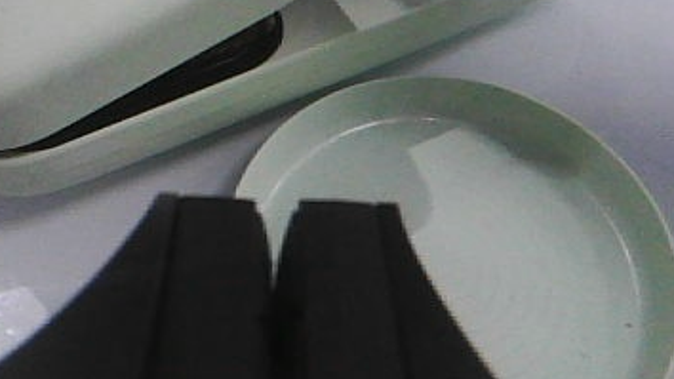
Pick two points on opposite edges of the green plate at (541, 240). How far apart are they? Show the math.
True size: about 17.9 cm
Edge pixels: (316, 102), (670, 367)
Size in the image = sqrt((670 - 316)^2 + (367 - 102)^2) = 442 px
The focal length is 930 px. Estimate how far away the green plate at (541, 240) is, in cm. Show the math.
Depth = focal length * true size / size in the image = 930 * 17.9 / 442 = 37.7 cm
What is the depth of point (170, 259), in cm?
9.9
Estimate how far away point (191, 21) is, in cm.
35.7
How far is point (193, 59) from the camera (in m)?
0.40
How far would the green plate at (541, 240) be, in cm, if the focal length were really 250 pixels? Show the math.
Depth = focal length * true size / size in the image = 250 * 17.9 / 442 = 10.1 cm
